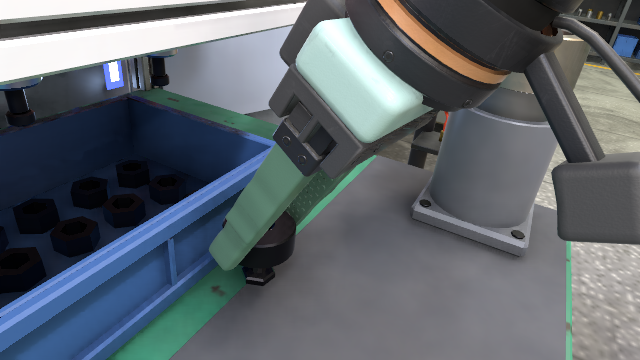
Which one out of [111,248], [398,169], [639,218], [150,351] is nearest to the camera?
[639,218]

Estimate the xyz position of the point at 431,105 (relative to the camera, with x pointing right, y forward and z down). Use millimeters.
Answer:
(38, 141, -25)

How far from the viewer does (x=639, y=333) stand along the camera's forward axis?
1.25 meters

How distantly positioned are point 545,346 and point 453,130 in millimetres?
156

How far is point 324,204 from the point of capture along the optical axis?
1.180 ft

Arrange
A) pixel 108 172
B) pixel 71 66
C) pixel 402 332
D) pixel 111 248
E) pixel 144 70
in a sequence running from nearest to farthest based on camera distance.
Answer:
pixel 71 66 < pixel 111 248 < pixel 402 332 < pixel 108 172 < pixel 144 70

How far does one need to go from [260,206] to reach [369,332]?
0.11m

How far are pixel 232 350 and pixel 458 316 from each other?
0.449 feet

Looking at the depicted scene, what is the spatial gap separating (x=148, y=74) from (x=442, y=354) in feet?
1.60

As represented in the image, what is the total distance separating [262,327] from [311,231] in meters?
0.10

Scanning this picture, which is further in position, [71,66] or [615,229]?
[71,66]

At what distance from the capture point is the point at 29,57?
0.432 ft

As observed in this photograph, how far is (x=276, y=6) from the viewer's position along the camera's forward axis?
9.53 inches

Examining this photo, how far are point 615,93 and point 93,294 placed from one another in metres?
4.54

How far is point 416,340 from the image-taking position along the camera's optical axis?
24.0cm

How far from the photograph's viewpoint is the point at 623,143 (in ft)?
8.66

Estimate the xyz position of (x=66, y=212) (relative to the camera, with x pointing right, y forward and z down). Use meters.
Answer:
(-0.185, 0.307, 0.024)

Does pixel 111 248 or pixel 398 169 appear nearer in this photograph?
pixel 111 248

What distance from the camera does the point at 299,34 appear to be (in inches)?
6.55

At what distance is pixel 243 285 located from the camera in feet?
0.88

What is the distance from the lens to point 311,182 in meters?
0.24

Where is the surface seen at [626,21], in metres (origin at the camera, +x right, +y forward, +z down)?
(3.523, 4.828, -1.822)

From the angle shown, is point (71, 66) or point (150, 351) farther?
point (150, 351)
